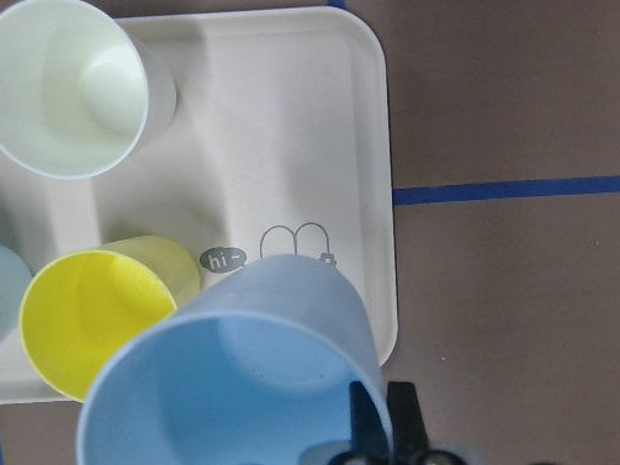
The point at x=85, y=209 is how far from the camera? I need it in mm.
357 mm
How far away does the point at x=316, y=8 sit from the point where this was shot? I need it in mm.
321 mm
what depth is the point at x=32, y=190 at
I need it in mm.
355 mm
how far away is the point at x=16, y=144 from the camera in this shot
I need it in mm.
274 mm
